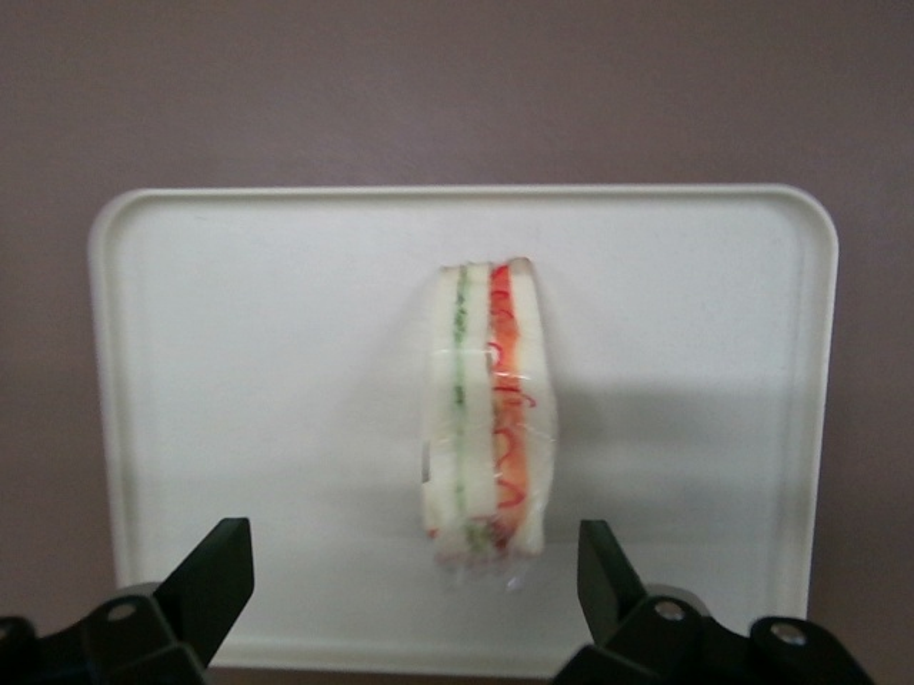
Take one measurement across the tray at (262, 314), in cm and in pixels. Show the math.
Physical span ≈ 38.5 cm
Opposite edges: (105, 433), (819, 430)
Span in the image = √((819 − 105)² + (433 − 430)²) = 714 px
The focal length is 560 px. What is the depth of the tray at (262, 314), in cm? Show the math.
Distance = focal length × physical span ÷ span in the image = 560 × 38.5 ÷ 714 = 30.2 cm
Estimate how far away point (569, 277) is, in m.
0.284
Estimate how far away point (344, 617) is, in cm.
31.4
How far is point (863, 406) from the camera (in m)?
0.286
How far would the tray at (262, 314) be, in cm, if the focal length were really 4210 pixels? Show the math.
Distance = focal length × physical span ÷ span in the image = 4210 × 38.5 ÷ 714 = 227.0 cm
